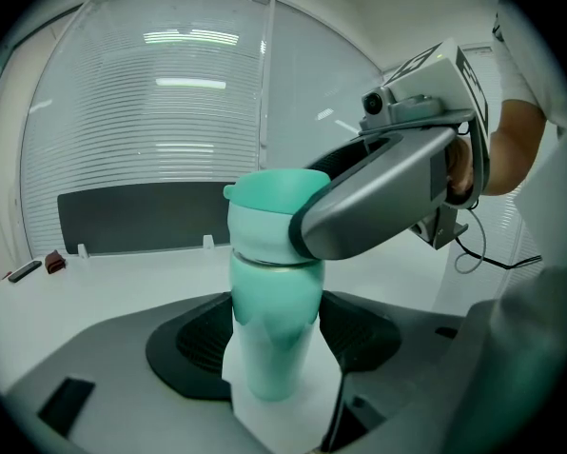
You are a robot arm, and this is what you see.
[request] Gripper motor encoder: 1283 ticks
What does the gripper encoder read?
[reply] 1283 ticks
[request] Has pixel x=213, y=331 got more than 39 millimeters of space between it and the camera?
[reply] yes
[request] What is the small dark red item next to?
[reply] A black elongated object
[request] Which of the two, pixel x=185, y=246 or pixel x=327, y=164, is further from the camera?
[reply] pixel x=185, y=246
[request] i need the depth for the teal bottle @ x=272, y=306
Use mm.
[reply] about 68 millimeters
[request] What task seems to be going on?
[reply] Two grippers are being used to put on or take off the lid of a teal bottle.
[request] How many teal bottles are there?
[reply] One
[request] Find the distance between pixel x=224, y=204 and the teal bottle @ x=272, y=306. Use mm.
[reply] about 511 millimeters
